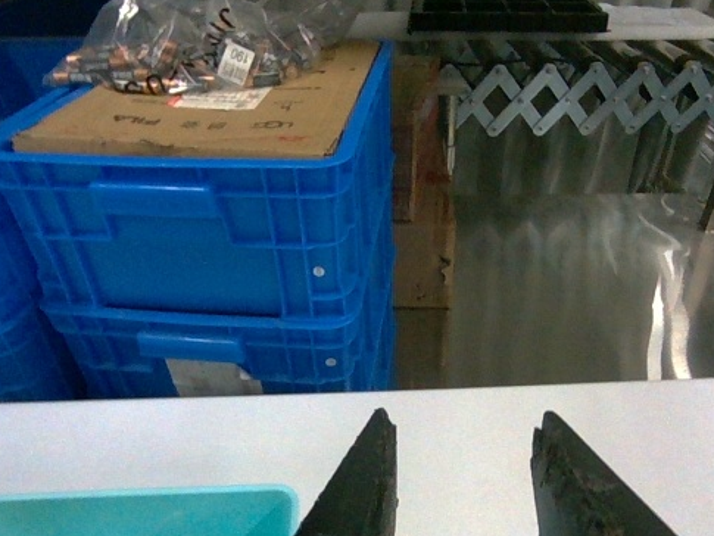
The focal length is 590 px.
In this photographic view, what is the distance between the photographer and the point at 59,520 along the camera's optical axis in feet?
1.12

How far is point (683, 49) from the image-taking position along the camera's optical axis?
140.7cm

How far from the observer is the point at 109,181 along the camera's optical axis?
19.62 inches

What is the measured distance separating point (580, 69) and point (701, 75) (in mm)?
276

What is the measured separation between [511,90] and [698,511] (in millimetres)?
1102

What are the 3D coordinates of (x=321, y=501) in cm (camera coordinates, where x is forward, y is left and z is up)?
(7.7, 0.5, -3.1)

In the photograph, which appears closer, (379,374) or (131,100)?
(131,100)

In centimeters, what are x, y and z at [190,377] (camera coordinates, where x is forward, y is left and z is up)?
(61.8, 17.3, -11.5)

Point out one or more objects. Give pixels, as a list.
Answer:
- steel floor (571, 279)

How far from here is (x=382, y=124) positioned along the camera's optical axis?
28.10 inches

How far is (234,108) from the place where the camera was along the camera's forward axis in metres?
0.64

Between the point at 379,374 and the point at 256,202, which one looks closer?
the point at 256,202

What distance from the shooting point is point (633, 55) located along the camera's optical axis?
1.37 meters

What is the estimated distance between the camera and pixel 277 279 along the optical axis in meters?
0.54

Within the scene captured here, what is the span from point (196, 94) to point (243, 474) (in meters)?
0.41

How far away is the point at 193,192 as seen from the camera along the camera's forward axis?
48.2 cm

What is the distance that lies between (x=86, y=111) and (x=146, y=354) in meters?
0.25
